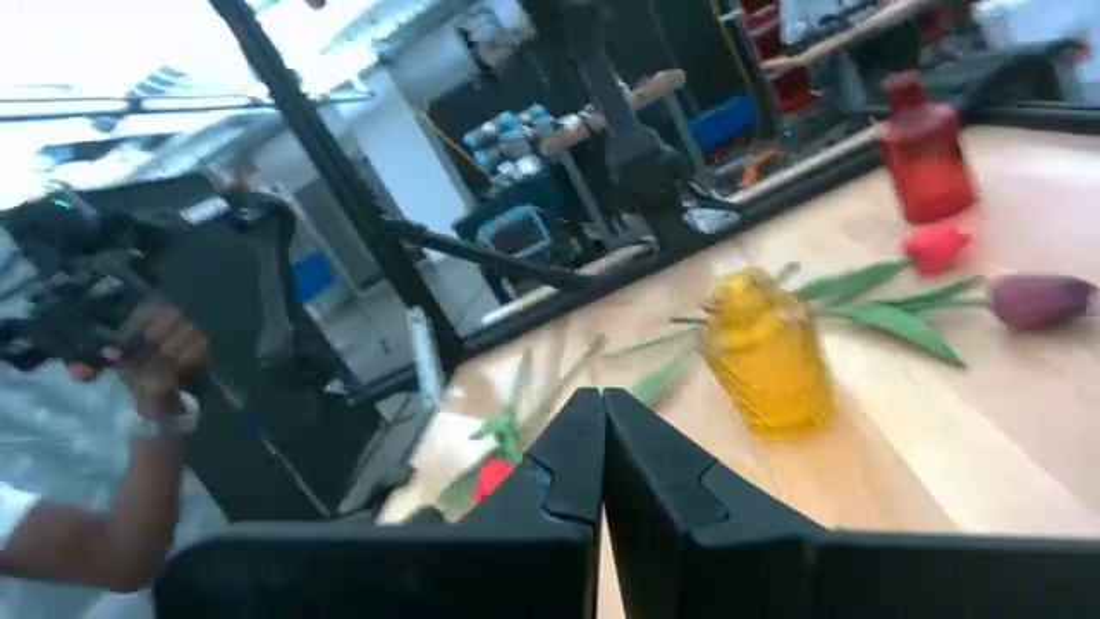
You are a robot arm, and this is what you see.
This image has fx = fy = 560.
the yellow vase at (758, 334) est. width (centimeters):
6.5
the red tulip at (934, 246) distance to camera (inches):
16.3
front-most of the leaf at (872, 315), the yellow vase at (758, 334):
yellow vase
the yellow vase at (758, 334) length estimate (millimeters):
105
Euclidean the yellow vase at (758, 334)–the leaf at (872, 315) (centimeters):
13.7
